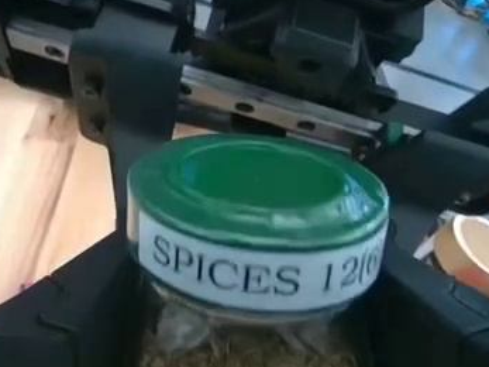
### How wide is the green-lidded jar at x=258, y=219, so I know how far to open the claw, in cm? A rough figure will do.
4 cm

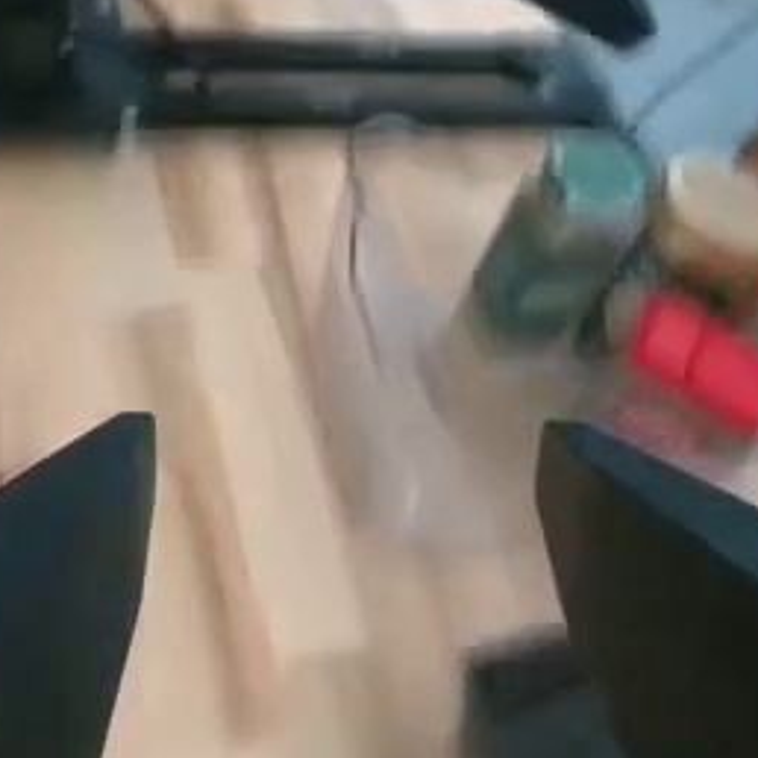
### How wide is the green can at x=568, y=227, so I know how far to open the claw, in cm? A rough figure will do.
6 cm

